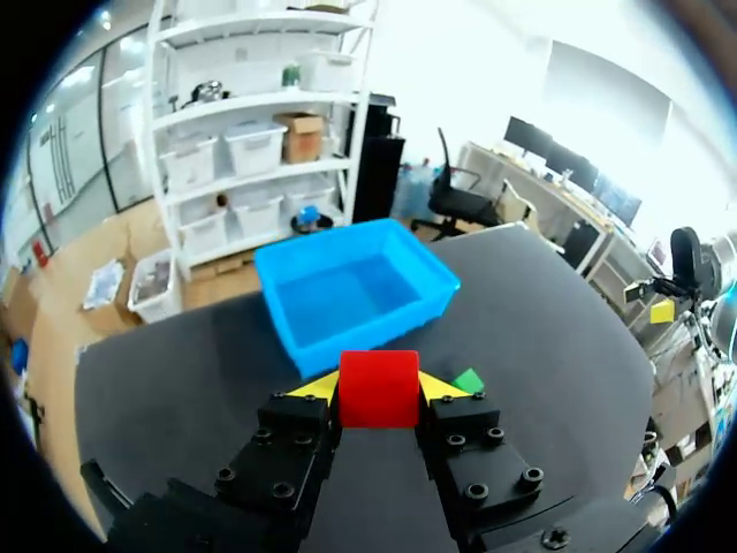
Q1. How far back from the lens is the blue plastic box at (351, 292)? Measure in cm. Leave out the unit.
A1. 36.1

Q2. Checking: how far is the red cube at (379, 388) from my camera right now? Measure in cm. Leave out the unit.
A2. 9.7

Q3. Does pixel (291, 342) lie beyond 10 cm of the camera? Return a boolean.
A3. True

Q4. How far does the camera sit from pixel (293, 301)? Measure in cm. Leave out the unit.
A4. 32.7

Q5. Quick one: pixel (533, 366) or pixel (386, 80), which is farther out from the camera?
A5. pixel (386, 80)

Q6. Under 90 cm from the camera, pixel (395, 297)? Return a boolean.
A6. True

